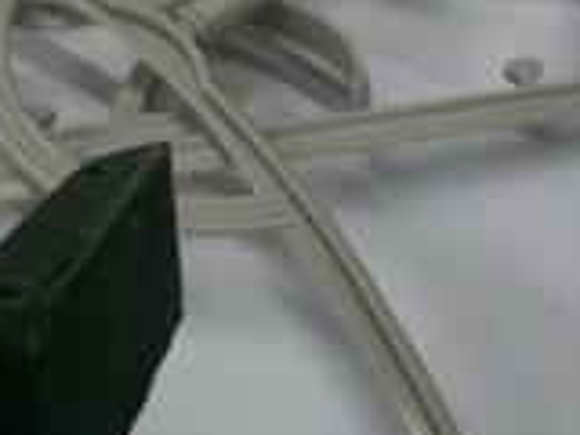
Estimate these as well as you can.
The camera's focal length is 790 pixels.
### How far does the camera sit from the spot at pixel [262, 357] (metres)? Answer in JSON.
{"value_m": 0.192}

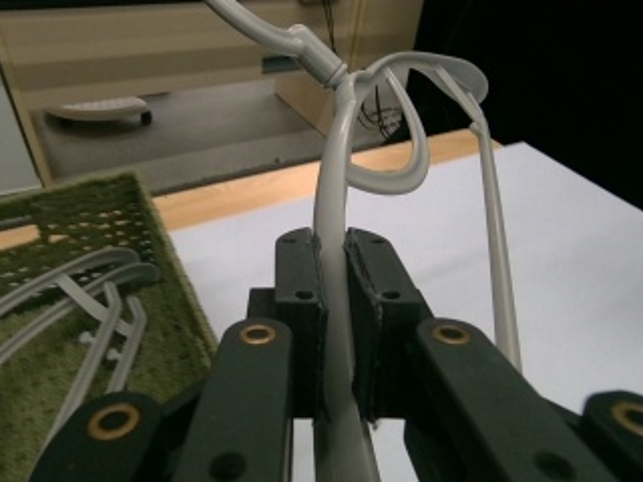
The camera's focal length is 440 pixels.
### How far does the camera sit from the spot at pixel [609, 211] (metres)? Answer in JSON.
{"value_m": 0.613}

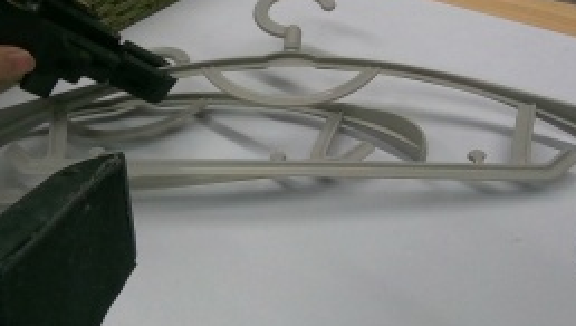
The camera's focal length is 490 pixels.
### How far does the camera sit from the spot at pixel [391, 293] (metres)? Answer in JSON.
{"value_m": 0.247}

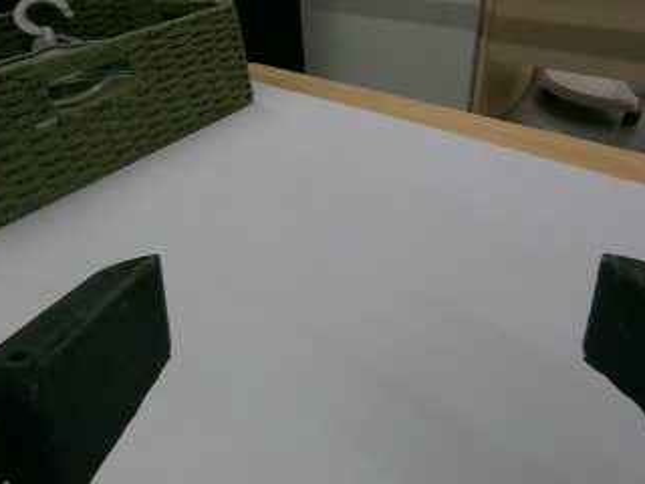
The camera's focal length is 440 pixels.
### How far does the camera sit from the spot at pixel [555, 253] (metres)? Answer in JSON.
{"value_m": 0.320}

